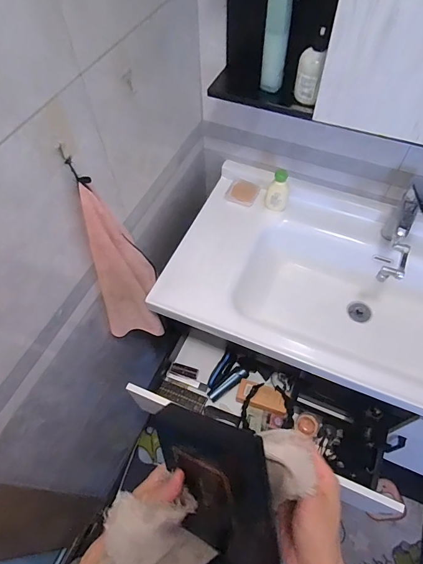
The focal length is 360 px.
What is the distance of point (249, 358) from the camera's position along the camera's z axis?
1.026 meters

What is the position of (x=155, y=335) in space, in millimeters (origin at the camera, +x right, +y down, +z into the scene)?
(-158, 155, 996)

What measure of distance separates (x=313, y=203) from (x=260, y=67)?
0.368 m

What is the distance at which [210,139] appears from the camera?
104.3 centimetres

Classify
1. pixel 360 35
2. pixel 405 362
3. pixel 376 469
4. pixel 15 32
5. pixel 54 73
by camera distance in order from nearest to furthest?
pixel 15 32
pixel 54 73
pixel 360 35
pixel 376 469
pixel 405 362

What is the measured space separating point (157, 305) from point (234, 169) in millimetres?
487

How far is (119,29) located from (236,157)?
1.667 ft

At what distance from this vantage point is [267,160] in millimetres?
1049

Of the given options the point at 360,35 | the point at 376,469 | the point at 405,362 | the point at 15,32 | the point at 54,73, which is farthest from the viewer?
the point at 405,362

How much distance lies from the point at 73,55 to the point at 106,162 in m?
0.176

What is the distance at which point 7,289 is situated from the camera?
562mm

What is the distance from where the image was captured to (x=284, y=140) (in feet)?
3.220

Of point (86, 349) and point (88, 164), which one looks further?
point (86, 349)

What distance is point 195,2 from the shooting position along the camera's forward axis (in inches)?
31.26

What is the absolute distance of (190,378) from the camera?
3.272 ft

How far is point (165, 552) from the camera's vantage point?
343 mm

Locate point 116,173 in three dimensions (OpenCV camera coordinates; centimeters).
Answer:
(-18.7, -21.0, 72.6)

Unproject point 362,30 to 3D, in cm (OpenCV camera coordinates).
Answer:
(24.1, -39.6, 59.2)

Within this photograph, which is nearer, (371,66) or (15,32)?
(15,32)

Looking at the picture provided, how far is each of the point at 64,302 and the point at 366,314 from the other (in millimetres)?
781

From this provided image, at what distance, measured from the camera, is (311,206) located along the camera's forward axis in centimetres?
100.8

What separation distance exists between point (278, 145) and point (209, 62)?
10.41 inches

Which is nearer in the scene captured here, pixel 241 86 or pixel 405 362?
pixel 241 86
